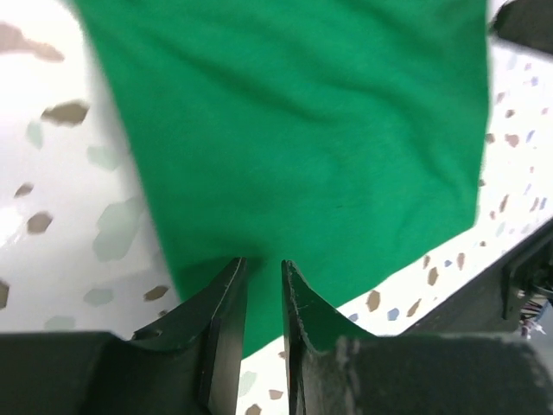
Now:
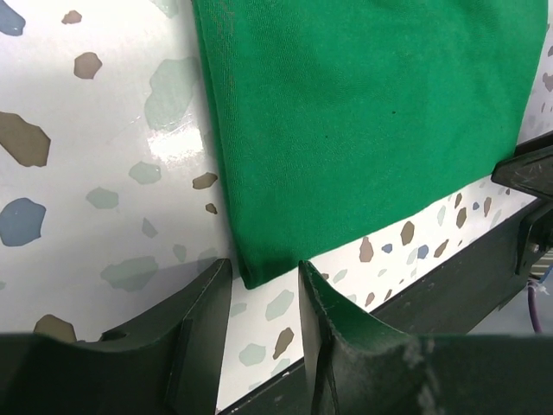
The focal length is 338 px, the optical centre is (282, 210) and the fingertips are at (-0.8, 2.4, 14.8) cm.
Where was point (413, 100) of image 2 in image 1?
[357, 193]
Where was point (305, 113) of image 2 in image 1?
[250, 222]
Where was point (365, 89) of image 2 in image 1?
[307, 191]
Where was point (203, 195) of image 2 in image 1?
[155, 305]
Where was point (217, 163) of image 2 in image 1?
[167, 277]
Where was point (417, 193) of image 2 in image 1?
[372, 273]
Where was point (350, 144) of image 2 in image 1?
[299, 241]
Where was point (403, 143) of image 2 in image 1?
[351, 233]
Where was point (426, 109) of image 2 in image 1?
[371, 199]
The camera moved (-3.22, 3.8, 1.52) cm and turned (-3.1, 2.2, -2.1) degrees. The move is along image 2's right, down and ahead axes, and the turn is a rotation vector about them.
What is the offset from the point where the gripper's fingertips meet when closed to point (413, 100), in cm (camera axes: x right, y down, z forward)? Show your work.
Same point in image 1: (357, 193)
Lens distortion: small
Without the rotation = (357, 193) rotated by (3.1, -2.2, 2.1) degrees = (345, 177)
Shift in y = 177 − 100 = 77 px
Pixels from centre = 177 − 210 = -33 px
Depth = (focal length × move down − pixels from centre × move ahead) ÷ shift = (338 × 3.8 − (-33) × 1.52) ÷ 77 = (1284.4 − (-50.16)) ÷ 77 = 1334.56 ÷ 77 = 17.3 cm
Right of the camera = (x − centre x) × depth ÷ focal length = (413 − 282) × 17.3 ÷ 338 = 6.7 cm
Down from the camera = (y − centre y) × depth ÷ focal length = (100 − 210) × 17.3 ÷ 338 = -5.6 cm
From the fingertips = (right, down, depth) − fingertips = (6.7, -5.6, 17.3) − (-0.8, 2.4, 14.8) = (7.5, -8.0, 2.5) cm
Would the fingertips close on that exact spot? no
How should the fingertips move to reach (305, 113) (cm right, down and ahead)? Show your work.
Same point in image 1: (250, 222)
Lens distortion: small
Without the rotation = (250, 222) rotated by (3.1, -2.2, 2.1) degrees = (237, 202)
Shift in y = 202 − 113 = 89 px
Pixels from centre = 202 − 210 = -8 px
Depth = (focal length × move down − pixels from centre × move ahead) ÷ shift = (338 × 3.8 − (-8) × 1.52) ÷ 89 = (1284.4 − (-12.16)) ÷ 89 = 1296.56 ÷ 89 = 14.6 cm
Right of the camera = (x − centre x) × depth ÷ focal length = (305 − 282) × 14.6 ÷ 338 = 1.0 cm
Down from the camera = (y − centre y) × depth ÷ focal length = (113 − 210) × 14.6 ÷ 338 = -4.2 cm
From the fingertips = (right, down, depth) − fingertips = (1.0, -4.2, 14.6) − (-0.8, 2.4, 14.8) = (1.8, -6.6, -0.2) cm
Would the fingertips close on that exact spot? no
